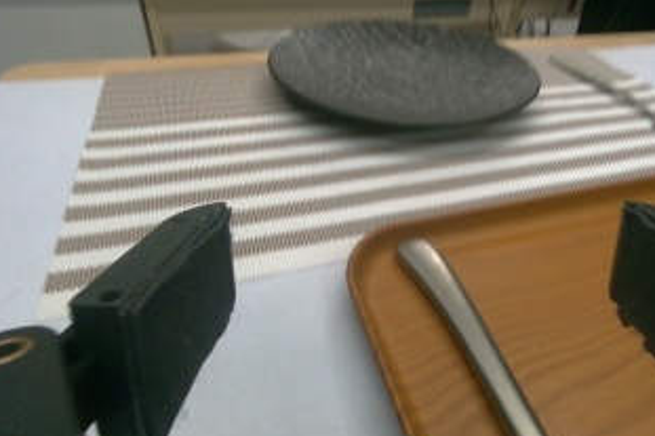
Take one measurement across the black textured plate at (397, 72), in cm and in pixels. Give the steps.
Actual size ≈ 19.9 cm
Edge pixels: (272, 73), (536, 73)
Size in the image = 536 - 272 = 264 px
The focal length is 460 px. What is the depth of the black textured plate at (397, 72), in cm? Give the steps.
Distance from the camera = focal length × actual size / size in the image = 460 × 19.9 / 264 = 34.7 cm
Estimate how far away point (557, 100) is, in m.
0.37
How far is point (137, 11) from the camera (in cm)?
119.7
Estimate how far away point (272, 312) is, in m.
0.18
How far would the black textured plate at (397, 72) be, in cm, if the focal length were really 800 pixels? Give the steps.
Distance from the camera = focal length × actual size / size in the image = 800 × 19.9 / 264 = 60.3 cm
